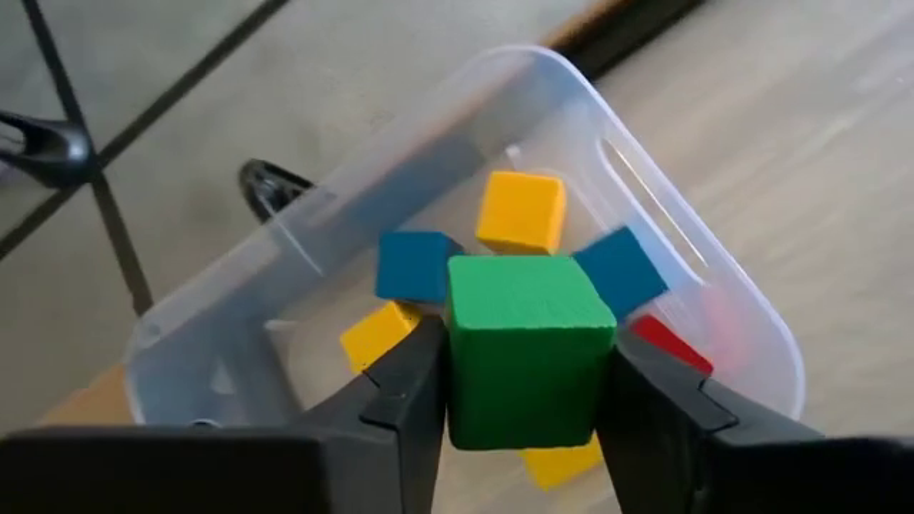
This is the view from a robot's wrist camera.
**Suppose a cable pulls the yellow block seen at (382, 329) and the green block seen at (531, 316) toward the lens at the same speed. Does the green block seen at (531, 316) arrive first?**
yes

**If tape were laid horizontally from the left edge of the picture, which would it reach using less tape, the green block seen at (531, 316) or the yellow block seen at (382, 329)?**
the yellow block

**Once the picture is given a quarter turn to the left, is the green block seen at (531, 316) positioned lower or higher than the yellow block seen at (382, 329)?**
higher

